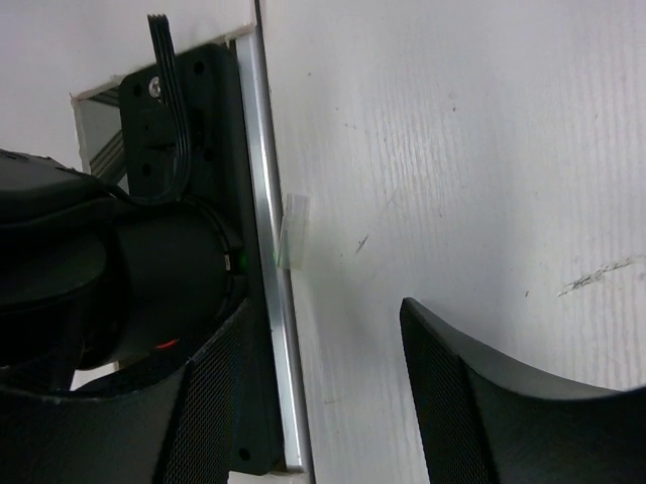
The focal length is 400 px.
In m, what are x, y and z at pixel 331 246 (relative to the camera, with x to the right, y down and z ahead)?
(0.000, -0.001, 0.172)

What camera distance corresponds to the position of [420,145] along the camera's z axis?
0.15m

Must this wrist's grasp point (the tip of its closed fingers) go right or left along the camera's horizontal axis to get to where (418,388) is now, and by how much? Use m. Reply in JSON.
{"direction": "right", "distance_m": 0.028}

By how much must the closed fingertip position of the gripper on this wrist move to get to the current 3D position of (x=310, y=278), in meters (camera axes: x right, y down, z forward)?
(-0.008, -0.004, 0.028)

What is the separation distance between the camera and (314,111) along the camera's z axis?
0.17 m

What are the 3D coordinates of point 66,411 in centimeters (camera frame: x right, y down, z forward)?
(-3.0, 1.9, 4.5)

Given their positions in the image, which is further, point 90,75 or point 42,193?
point 90,75

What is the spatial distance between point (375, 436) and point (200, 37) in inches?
7.81

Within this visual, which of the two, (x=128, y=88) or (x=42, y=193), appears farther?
(x=128, y=88)

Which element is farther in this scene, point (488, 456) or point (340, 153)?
point (340, 153)

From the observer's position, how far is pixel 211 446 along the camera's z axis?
0.314 feet

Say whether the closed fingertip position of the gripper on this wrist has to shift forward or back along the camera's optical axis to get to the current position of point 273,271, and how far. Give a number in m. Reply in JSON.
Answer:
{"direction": "forward", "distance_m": 0.032}

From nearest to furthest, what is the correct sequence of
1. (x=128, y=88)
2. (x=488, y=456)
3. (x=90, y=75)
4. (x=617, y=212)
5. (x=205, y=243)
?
(x=488, y=456), (x=617, y=212), (x=205, y=243), (x=128, y=88), (x=90, y=75)

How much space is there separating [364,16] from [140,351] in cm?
15.5

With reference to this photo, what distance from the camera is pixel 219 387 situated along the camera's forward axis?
0.10 m

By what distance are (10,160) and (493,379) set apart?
133mm

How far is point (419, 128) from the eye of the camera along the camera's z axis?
15.2 centimetres

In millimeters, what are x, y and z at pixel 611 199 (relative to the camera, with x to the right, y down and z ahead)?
(92, -16, 129)

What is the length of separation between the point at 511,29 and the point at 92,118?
0.21m

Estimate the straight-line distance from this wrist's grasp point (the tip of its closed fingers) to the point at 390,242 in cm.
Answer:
3.4

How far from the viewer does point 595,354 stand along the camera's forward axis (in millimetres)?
134

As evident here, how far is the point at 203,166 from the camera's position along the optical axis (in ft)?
0.59

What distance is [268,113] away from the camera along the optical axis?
0.18 metres

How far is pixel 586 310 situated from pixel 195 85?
183 millimetres

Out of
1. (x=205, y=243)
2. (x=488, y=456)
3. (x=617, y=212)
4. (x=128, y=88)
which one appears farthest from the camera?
(x=128, y=88)

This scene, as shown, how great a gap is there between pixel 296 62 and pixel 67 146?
153 millimetres

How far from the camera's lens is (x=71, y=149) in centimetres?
22.9
